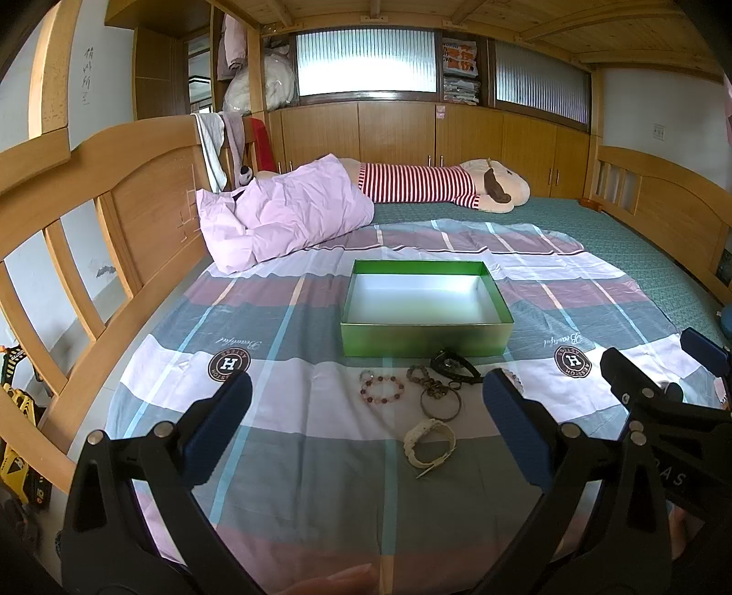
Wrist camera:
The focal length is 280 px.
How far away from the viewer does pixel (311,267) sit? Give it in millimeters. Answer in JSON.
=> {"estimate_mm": 713}
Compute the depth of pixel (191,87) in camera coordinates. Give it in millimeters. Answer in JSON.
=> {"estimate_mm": 1900}
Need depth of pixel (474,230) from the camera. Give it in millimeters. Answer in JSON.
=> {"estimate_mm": 883}
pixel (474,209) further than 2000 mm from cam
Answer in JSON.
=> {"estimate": false}
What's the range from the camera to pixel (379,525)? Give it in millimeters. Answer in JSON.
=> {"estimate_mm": 230}
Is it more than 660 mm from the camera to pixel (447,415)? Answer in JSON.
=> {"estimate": false}
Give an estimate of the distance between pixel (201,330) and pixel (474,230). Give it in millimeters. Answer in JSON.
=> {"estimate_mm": 848}
